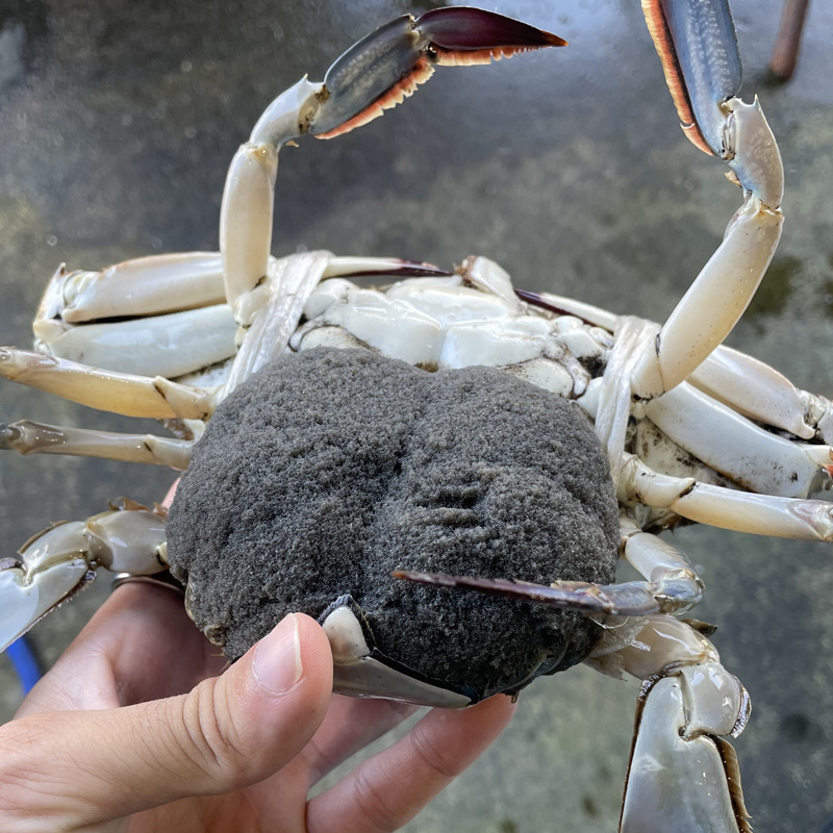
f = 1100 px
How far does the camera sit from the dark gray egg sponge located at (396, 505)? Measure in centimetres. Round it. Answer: Roughly 20 centimetres.
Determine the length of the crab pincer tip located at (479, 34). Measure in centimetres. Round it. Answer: around 3 centimetres
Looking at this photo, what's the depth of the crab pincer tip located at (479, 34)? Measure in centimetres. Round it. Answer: Estimated at 22 centimetres.
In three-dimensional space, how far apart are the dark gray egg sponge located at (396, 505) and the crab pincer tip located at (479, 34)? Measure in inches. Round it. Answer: It's about 4 inches.
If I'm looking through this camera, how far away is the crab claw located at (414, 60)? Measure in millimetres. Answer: Around 226 millimetres.
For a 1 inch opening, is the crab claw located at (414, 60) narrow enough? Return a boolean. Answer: true
